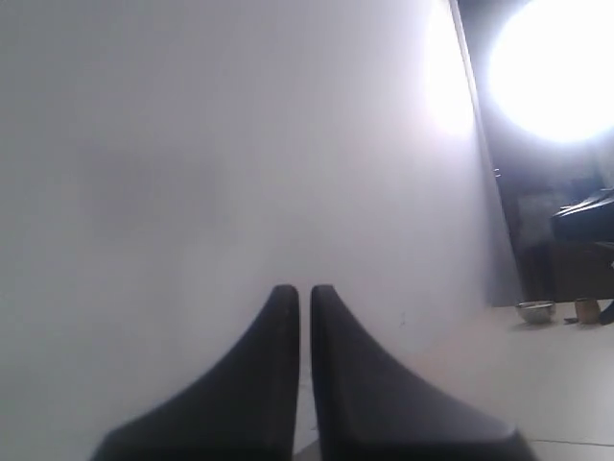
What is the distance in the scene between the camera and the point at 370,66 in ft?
5.528

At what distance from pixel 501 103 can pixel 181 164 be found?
2675 millimetres

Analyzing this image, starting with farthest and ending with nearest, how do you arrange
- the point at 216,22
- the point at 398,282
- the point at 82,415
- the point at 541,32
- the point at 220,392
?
1. the point at 541,32
2. the point at 398,282
3. the point at 216,22
4. the point at 82,415
5. the point at 220,392

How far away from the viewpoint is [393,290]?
1536mm

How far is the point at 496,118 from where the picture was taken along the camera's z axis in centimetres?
308.2

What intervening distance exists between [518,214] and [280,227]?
100.81 inches

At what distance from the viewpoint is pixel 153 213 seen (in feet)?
2.701

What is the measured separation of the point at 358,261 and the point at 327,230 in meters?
0.170

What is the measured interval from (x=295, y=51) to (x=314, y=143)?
25.5cm

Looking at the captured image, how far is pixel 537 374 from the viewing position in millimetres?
1257

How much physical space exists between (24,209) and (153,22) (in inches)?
17.33

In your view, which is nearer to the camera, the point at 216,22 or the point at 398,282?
the point at 216,22

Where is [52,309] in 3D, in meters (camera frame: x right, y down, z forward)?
(-0.345, 0.137, 0.650)

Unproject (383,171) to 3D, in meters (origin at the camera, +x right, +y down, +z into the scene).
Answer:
(0.270, -0.131, 1.635)

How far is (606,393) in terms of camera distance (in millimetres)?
1054

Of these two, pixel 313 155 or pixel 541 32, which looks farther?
pixel 541 32

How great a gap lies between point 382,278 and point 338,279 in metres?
0.260

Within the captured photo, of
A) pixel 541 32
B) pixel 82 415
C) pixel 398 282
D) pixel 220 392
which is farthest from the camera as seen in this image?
pixel 541 32

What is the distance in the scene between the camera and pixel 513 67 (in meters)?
2.945

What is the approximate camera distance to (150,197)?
826 mm

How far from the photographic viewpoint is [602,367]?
122.6 cm

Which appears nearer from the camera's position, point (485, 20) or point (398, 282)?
point (398, 282)

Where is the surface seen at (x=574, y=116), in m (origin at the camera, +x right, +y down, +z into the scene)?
(1.626, -0.558, 2.885)
